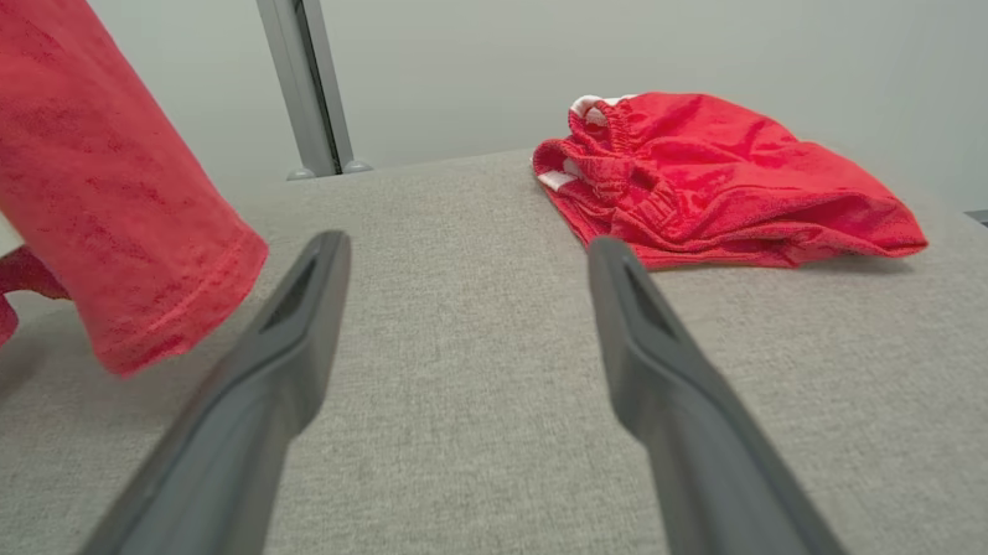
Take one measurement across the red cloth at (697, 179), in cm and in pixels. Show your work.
Real size ~ 17.1 cm
Edge pixels: (541, 181), (874, 178)
Size in pixels = sqrt((874 - 541)**2 + (181 - 178)**2) = 333 px
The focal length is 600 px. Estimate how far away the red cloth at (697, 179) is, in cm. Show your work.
Depth = focal length * real size / size in pixels = 600 * 17.1 / 333 = 30.8 cm
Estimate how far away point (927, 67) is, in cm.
70.6
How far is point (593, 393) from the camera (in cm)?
23.3
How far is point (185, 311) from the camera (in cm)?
21.5
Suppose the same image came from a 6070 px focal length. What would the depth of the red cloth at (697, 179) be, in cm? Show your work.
Depth = focal length * real size / size in pixels = 6070 * 17.1 / 333 = 311.7 cm
